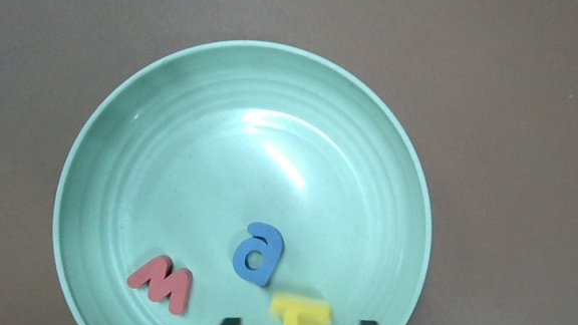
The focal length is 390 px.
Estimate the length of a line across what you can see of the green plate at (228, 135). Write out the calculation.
Physical size ≈ 19.7 cm
Opposite edges: (67, 159), (420, 291)
Size in the image = √((420 − 67)² + (291 − 159)²) = 377 px
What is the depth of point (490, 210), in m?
0.234
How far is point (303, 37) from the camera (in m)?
0.235
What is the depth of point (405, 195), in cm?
21.6
